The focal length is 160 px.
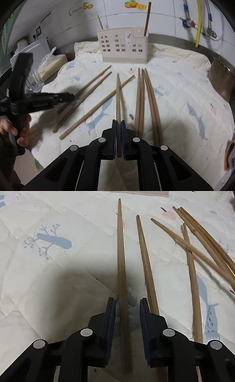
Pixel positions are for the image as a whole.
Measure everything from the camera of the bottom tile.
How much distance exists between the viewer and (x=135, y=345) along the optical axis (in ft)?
0.404

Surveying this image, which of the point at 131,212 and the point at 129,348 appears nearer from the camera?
the point at 129,348

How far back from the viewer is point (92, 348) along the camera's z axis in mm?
78

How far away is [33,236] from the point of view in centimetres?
16.1

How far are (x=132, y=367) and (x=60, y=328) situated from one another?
6.6 centimetres

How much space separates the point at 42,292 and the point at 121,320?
2.96 inches

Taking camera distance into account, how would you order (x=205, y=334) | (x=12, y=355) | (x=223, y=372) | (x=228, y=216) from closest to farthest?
1. (x=223, y=372)
2. (x=12, y=355)
3. (x=205, y=334)
4. (x=228, y=216)

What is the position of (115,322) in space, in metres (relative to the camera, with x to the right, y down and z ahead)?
(-0.002, 0.031, 0.131)

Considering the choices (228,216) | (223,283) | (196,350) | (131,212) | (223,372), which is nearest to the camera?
(223,372)

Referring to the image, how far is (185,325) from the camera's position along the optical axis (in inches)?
5.48

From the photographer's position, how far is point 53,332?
11.6 cm

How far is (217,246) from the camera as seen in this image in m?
0.207

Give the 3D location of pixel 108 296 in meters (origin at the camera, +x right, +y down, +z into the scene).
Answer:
(-0.008, 0.009, 0.143)

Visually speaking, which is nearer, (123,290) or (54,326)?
(54,326)

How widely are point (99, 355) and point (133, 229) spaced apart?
0.555 ft

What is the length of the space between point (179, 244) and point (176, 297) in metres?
0.087

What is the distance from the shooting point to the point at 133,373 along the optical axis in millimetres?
110

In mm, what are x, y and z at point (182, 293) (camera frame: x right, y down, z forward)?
(69, 9, 158)

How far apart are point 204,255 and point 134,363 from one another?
0.167 metres

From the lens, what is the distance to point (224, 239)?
0.237 metres

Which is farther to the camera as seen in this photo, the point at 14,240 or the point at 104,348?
the point at 14,240

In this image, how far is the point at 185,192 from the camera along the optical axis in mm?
321

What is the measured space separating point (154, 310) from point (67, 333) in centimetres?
7.9
